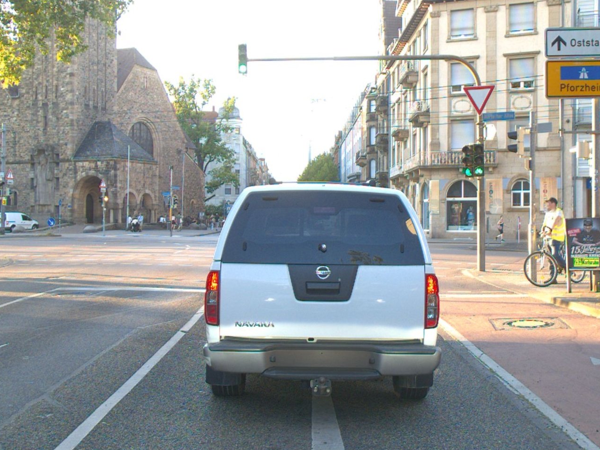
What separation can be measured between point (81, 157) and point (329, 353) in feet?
247

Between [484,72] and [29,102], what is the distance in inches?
1972

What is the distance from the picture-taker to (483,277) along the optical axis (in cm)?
1768

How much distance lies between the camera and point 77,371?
747cm

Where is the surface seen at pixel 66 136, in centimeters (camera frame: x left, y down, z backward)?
(2355, -853, -7754)

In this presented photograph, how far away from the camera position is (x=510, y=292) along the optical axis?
1399 cm

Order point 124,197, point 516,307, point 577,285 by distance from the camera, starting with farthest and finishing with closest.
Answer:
point 124,197 > point 577,285 > point 516,307

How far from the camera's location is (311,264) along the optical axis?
17.9 ft

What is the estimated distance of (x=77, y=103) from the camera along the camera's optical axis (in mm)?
77678

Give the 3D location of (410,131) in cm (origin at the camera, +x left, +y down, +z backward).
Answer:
(-897, -721, -6114)

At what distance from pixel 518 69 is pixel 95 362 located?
45499 mm

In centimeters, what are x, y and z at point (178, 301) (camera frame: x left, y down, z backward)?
(203, 122, -1281)

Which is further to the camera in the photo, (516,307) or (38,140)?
(38,140)

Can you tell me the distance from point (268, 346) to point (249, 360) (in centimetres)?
17

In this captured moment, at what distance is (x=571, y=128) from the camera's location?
155 ft

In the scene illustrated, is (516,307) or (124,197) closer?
(516,307)

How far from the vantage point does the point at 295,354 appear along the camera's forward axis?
5464 mm

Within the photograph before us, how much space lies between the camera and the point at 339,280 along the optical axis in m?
5.47

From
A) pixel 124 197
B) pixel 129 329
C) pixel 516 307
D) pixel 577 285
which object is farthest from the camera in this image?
pixel 124 197

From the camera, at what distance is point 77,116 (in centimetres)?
7769

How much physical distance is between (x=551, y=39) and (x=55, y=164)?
2820 inches

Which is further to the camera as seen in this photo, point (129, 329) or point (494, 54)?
point (494, 54)

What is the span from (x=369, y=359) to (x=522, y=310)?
6.86 meters
